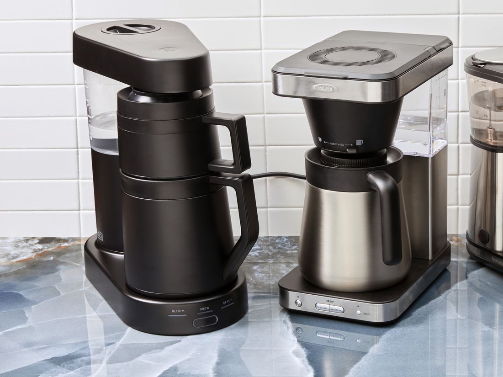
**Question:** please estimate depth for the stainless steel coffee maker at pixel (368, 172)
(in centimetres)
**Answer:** roughly 155.8 centimetres

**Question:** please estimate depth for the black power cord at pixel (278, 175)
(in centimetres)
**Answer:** roughly 194.1 centimetres

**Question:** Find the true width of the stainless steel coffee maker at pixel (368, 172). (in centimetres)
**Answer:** roughly 20.0 centimetres

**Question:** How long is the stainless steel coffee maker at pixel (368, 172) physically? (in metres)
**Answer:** roughly 0.410 metres

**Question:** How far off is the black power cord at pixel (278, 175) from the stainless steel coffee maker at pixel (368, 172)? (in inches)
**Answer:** roughly 16.2 inches

